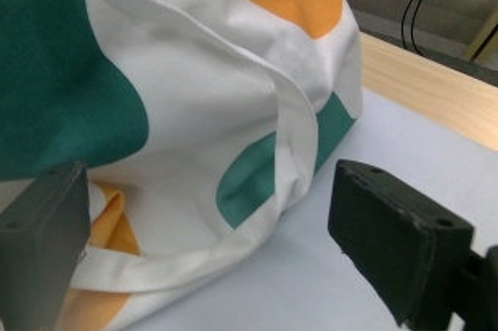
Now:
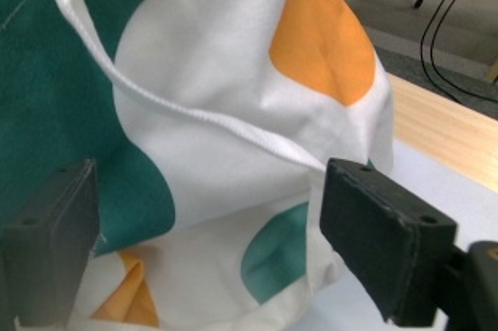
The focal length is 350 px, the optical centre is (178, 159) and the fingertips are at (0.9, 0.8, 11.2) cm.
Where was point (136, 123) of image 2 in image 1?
[110, 35]
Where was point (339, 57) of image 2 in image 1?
out of view
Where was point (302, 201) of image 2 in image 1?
[272, 131]
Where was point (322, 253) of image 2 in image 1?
[288, 169]
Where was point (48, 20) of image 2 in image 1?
out of view
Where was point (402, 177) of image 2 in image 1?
[371, 121]
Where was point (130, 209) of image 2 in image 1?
[106, 121]
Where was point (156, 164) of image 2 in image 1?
[130, 79]
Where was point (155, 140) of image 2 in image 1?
[128, 56]
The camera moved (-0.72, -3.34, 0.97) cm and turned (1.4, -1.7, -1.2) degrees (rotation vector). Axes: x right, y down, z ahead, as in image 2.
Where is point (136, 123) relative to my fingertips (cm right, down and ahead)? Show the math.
Match in image 1: (110, 35)
Lens distortion: small
Corrected for the turn = (110, 35) rotated by (-1.4, 1.7, 1.2) degrees = (124, 44)
Disparity in y = 44 - 123 = -79 px
Pixels from centre = 44 - 159 = -115 px
Depth = (focal length * move down - pixels from centre * move ahead) / disparity = (350 * (-3.34) - (-115) * 0.97) / (-79) = (-1169 - (-111.55)) / (-79) = -1057.45 / (-79) = 13.4 cm
Right of the camera = (x - centre x) * depth / focal length = (136 - 178) * 13.4 / 350 = -1.6 cm
Down from the camera = (y - centre y) * depth / focal length = (123 - 159) * 13.4 / 350 = -1.4 cm
From the fingertips = (right, down, depth) - fingertips = (-1.6, -1.4, 13.4) - (0.9, 0.8, 11.2) = (-2.5, -2.2, 2.2) cm
Between the fingers? no
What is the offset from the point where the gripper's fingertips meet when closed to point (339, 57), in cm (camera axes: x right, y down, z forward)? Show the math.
Match in image 1: out of view, so can't triangulate
Estimated depth ~ 19.6 cm
Right of the camera = (x - centre x) * depth / focal length = (339 - 178) * 19.6 / 350 = 9.0 cm
Down from the camera = (y - centre y) * depth / focal length = (57 - 159) * 19.6 / 350 = -5.7 cm
From the fingertips = (right, down, depth) - fingertips = (9.0, -5.7, 19.6) - (0.9, 0.8, 11.2) = (8.1, -6.5, 8.4) cm
Between the fingers? no
